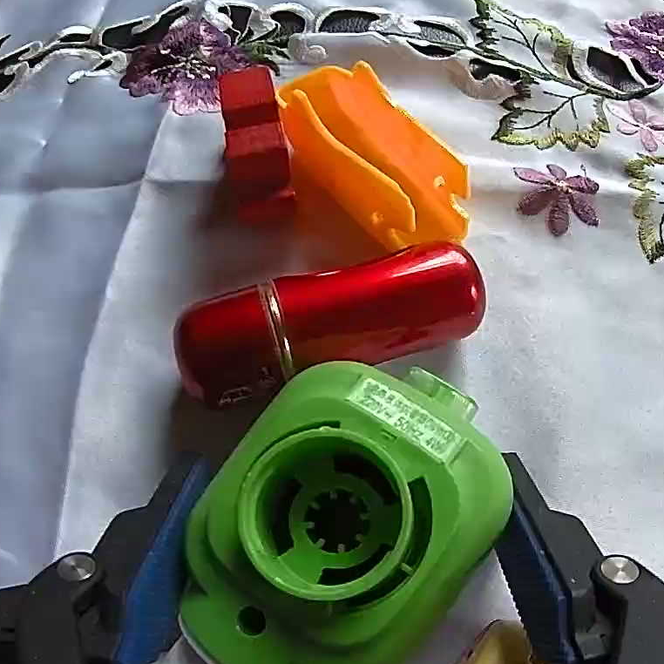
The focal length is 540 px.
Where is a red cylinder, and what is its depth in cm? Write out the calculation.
Location: (240, 343)
Edges: (177, 363), (481, 276)
Size in pixels = √((481 - 177)² + (363 - 276)²) = 316 px
True size ≈ 7.0 cm
Depth = focal length × true size / size in pixels = 540 × 7.0 / 316 = 12.0 cm
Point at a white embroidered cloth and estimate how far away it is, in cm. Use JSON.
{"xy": [12, 221], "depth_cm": 15.2}
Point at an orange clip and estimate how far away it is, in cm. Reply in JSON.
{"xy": [361, 146], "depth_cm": 13.3}
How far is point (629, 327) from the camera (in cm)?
13.4
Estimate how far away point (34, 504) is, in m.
0.113
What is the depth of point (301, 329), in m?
0.112
